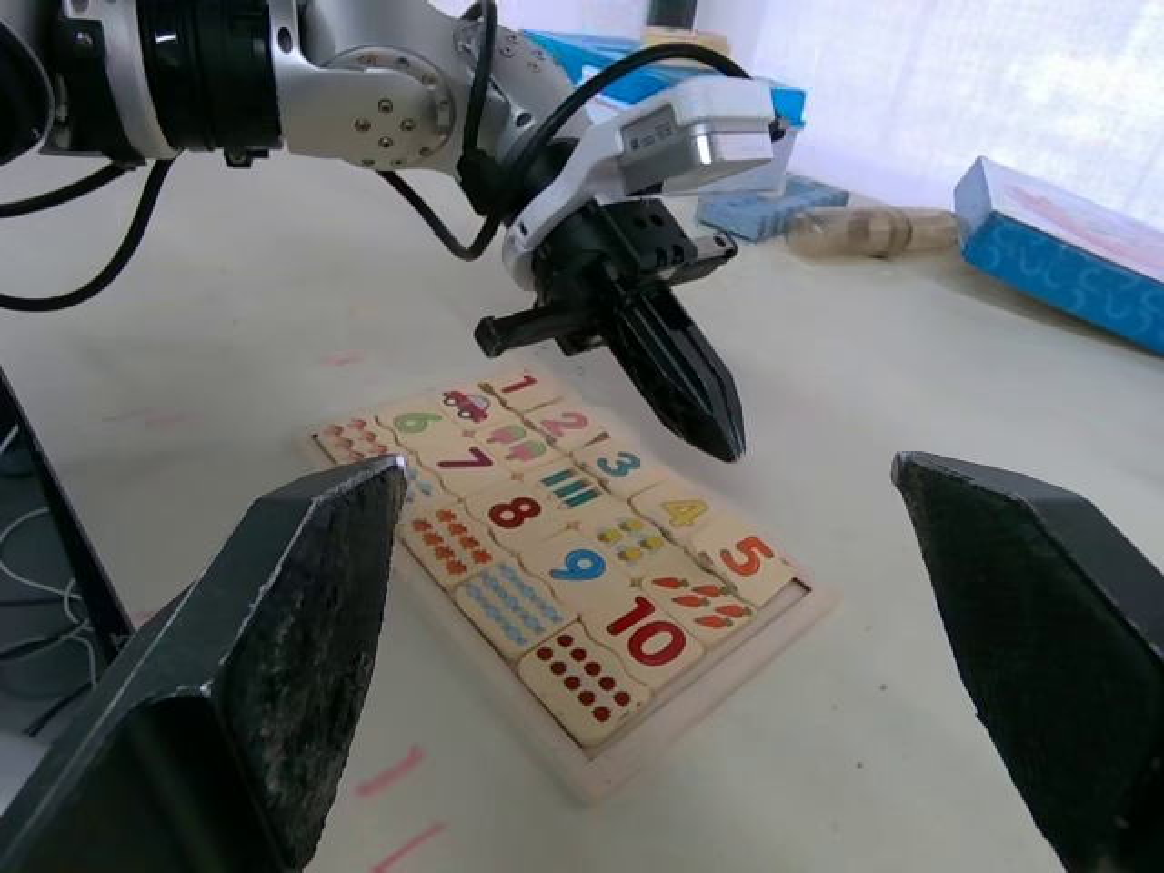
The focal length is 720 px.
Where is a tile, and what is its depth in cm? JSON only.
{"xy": [575, 677], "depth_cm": 22.6}
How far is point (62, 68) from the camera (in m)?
0.233
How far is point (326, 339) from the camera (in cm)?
38.5
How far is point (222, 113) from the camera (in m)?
0.254
